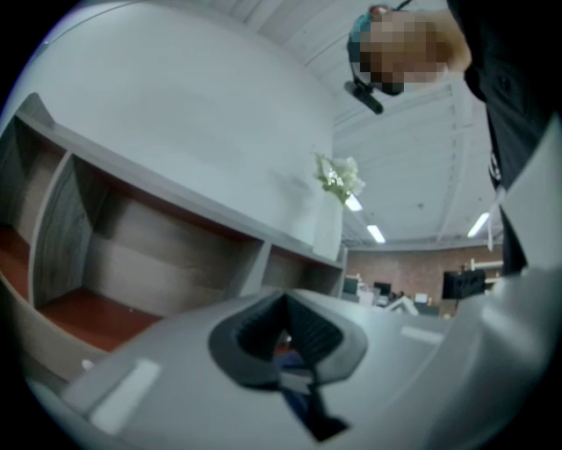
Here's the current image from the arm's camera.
the surface at x=212, y=160 z distance from camera - 27.4 centimetres
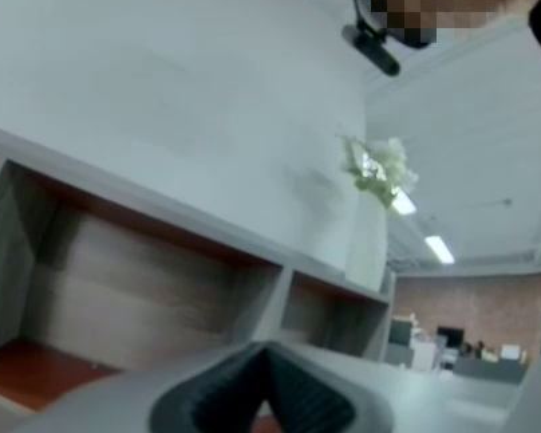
the surface at x=154, y=224 z distance from camera - 18.5 centimetres
